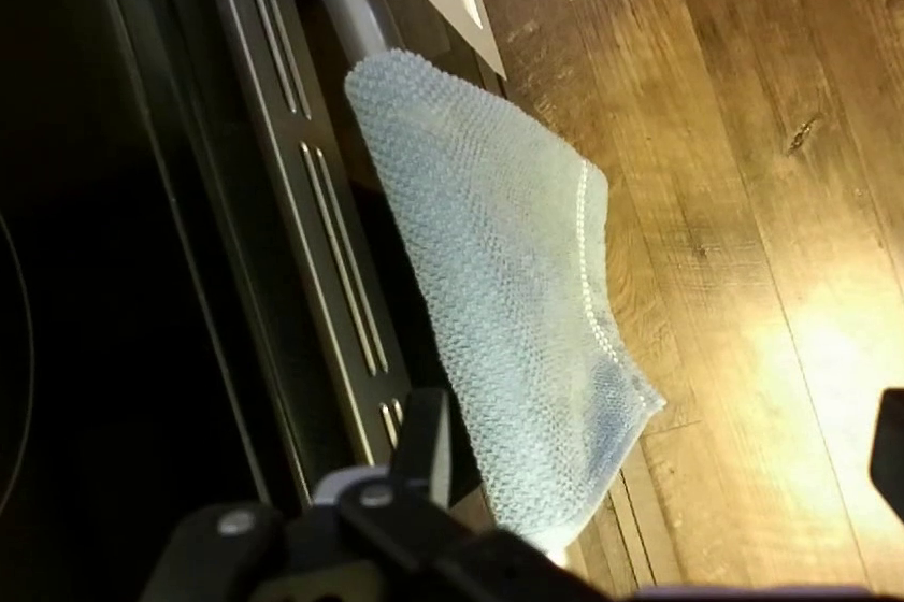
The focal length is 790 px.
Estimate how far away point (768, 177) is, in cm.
108.7
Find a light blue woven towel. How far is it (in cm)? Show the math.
Position in the image: (559, 381)
Opposite edges: (455, 77), (602, 498)
Span in the image = √((602 - 455)² + (498 - 77)²) = 446 px
Actual span ≈ 20.7 cm
Distance = focal length × actual span / span in the image = 790 × 20.7 / 446 = 36.7 cm
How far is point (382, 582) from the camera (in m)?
0.109
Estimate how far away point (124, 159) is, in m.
0.288
